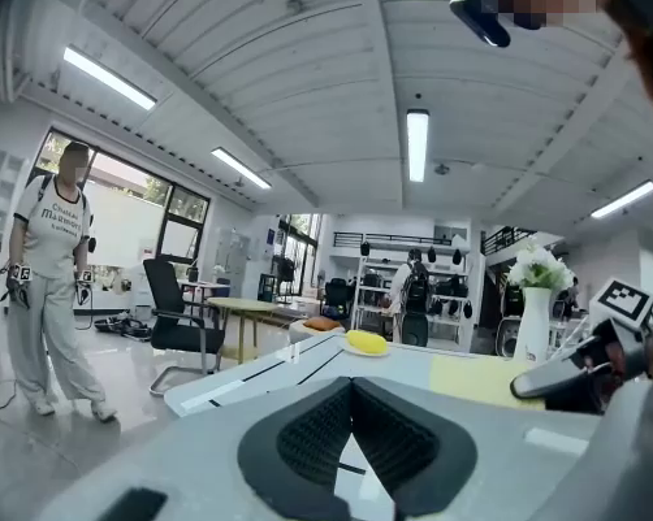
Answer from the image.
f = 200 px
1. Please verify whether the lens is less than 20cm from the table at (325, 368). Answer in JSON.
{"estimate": false}
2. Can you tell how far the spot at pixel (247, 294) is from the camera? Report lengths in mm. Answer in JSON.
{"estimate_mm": 4648}
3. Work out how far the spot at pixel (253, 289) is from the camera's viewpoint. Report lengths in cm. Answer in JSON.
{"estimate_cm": 480.3}
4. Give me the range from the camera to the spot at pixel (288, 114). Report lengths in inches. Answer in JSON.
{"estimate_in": 82.7}
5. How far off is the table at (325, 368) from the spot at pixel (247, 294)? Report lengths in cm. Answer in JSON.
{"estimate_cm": 473.2}
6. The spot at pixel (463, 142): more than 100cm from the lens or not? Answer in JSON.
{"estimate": true}
